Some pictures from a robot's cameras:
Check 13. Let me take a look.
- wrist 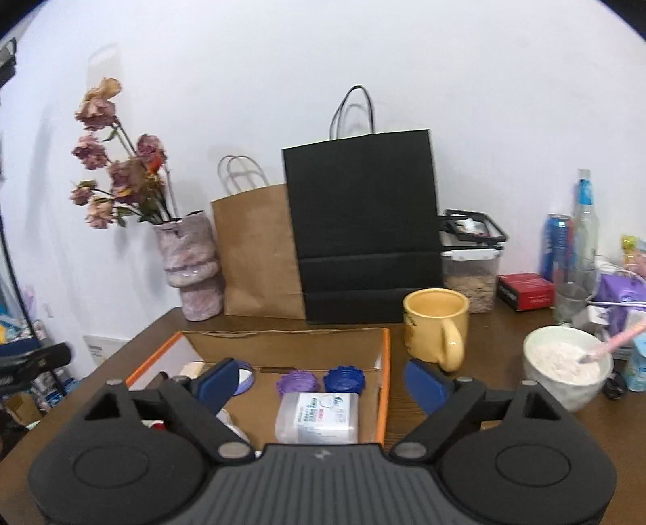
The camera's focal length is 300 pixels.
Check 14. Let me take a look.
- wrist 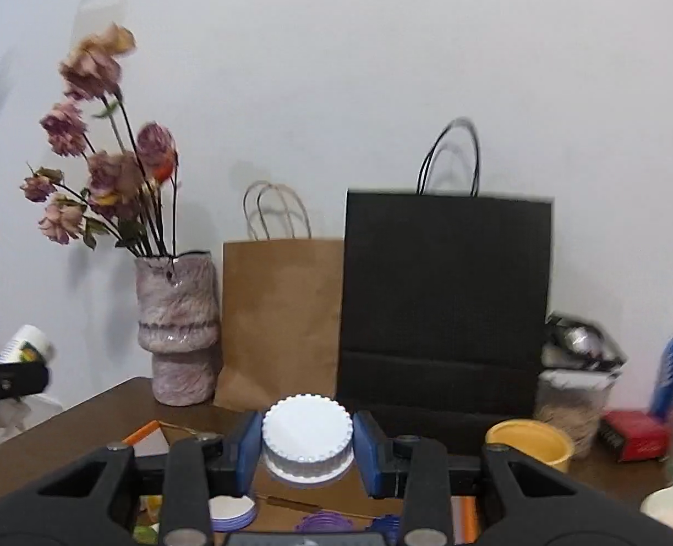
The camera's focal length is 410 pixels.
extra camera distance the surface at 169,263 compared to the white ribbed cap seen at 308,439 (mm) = 430
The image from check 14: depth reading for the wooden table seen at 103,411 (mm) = 556
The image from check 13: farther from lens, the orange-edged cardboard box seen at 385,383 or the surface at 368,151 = surface at 368,151
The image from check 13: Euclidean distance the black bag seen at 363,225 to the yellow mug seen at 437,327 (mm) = 210
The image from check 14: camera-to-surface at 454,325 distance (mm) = 469
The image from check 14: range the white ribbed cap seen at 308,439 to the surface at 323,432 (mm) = 6
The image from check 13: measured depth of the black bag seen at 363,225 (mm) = 489
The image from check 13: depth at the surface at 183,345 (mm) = 451
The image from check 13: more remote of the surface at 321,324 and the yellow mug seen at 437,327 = surface at 321,324
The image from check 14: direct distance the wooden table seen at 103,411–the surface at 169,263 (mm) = 268
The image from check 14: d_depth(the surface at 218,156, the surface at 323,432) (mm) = 521
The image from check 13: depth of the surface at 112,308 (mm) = 931
